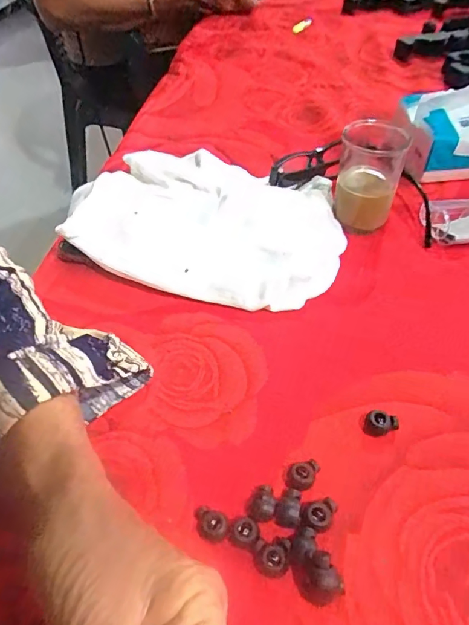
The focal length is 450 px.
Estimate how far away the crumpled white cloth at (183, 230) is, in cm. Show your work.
Edge pixels: (72, 195), (339, 267)
Physical span ≈ 24.1 cm
Span in pixels = sqrt((339 - 72)^2 + (267 - 195)^2) = 277 px
Distance from the camera = focal length * physical span / span in pixels = 450 * 24.1 / 277 = 39.2 cm
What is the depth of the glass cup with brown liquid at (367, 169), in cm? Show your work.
Edge pixels: (381, 120), (349, 232)
Physical span ≈ 10.0 cm
Span in pixels = sqrt((381 - 349)^2 + (232 - 120)^2) = 116 px
Distance from the camera = focal length * physical span / span in pixels = 450 * 10.0 / 116 = 38.8 cm
